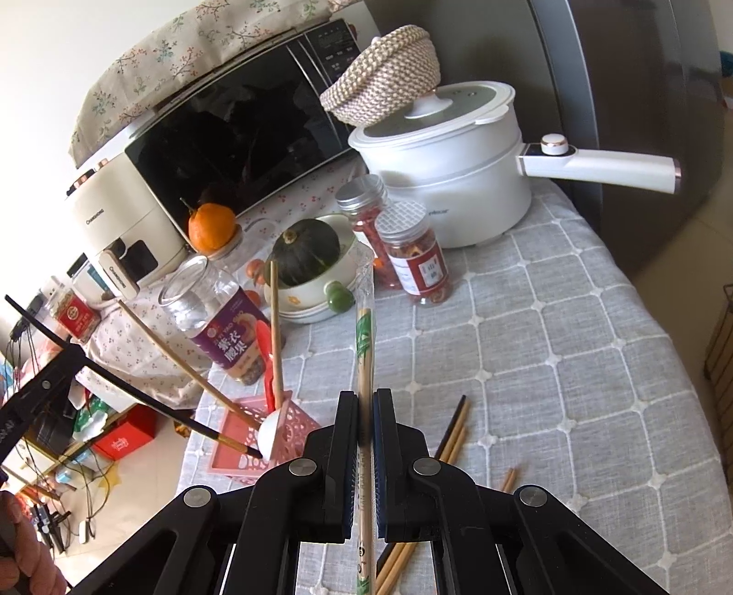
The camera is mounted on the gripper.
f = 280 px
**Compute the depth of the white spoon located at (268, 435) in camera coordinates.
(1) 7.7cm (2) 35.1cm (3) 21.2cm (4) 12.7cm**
3

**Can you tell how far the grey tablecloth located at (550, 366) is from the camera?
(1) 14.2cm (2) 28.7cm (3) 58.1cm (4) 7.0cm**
2

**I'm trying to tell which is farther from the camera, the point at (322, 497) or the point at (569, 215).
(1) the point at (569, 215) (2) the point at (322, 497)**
1

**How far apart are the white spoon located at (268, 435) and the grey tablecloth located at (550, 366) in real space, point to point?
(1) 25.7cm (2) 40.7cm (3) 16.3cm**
1

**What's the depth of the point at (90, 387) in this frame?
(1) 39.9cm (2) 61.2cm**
2

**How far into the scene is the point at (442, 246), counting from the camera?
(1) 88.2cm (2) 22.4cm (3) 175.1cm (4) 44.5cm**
4

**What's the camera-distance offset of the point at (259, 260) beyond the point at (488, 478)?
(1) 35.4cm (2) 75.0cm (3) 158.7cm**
1

